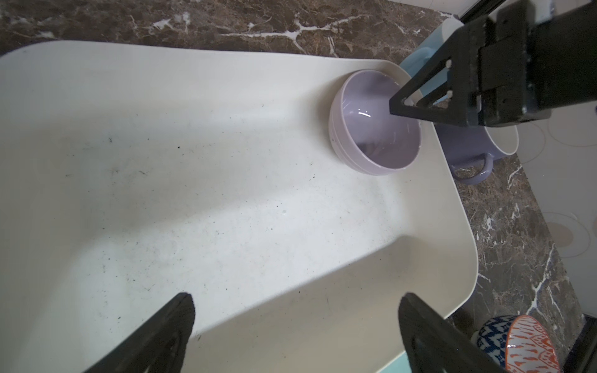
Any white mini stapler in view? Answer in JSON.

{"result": false}

